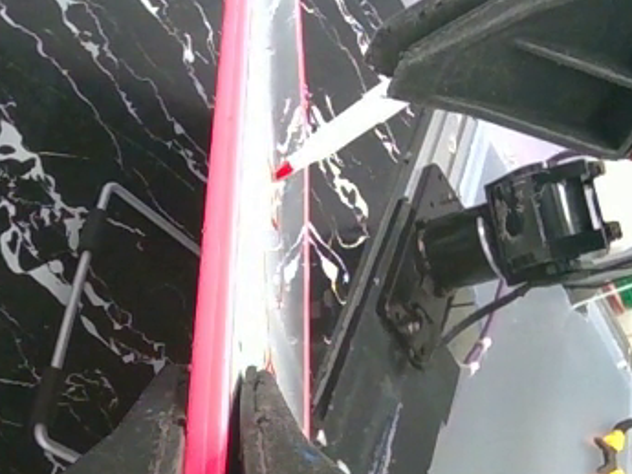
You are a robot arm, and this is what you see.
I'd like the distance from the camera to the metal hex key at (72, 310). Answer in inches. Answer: I'd say 14.3in.
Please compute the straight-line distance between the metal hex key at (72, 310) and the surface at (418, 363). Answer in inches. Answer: Around 12.7in.
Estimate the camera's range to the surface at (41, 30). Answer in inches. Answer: It's about 15.7in away.
